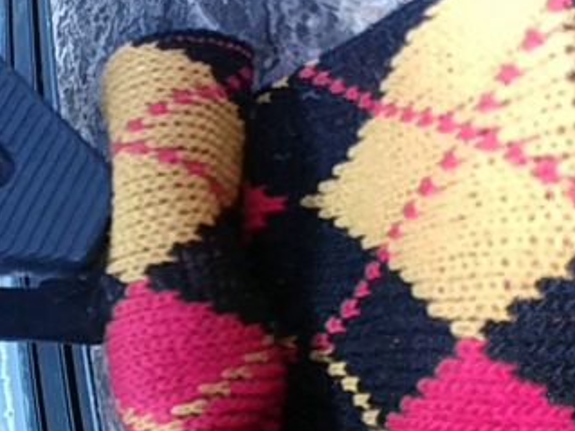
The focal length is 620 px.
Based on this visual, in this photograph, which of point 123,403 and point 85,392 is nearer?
point 123,403

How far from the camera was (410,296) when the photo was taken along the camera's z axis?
64mm

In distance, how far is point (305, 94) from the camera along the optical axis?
83mm

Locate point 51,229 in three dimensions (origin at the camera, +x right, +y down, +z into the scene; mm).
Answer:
(-31, 2, 76)

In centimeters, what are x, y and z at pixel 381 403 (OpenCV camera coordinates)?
(1.1, 2.1, 6.7)

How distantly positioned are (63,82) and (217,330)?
0.136 m

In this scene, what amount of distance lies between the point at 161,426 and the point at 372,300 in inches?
1.13

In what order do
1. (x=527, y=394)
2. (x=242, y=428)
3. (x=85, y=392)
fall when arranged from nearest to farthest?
(x=527, y=394) < (x=242, y=428) < (x=85, y=392)

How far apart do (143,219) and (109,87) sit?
0.085 ft

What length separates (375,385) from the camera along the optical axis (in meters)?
0.068

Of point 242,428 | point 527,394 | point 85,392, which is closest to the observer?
point 527,394

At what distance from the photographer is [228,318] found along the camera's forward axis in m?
0.074

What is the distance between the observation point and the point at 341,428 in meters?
0.072

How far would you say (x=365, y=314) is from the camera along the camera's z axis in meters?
0.070

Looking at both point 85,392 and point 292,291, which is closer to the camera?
point 292,291

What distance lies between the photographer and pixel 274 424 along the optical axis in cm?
7.6

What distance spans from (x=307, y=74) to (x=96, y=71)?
9.8 cm

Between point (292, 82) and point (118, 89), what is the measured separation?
2.6 centimetres

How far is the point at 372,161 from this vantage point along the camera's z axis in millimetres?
71

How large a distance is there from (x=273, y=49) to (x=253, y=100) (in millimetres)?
15

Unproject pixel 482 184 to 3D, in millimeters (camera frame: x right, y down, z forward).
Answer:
(18, -3, 57)

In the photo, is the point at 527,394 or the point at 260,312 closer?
the point at 527,394

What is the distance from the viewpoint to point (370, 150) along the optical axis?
72mm
